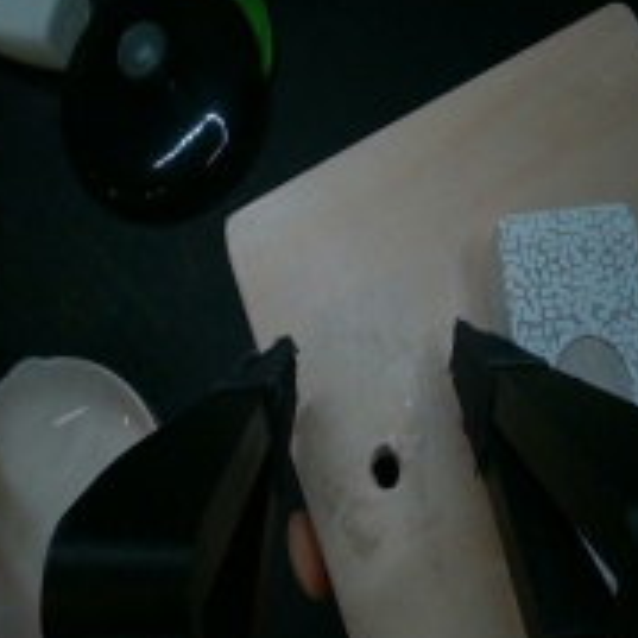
Question: Checking: how far is the light wooden board at column 493, row 233 from my camera right now? Report lengths in inches.
Answer: 5.8 in

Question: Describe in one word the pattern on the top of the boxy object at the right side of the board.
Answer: Mottled

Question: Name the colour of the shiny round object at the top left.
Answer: Black

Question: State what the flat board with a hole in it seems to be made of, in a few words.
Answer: Light wood

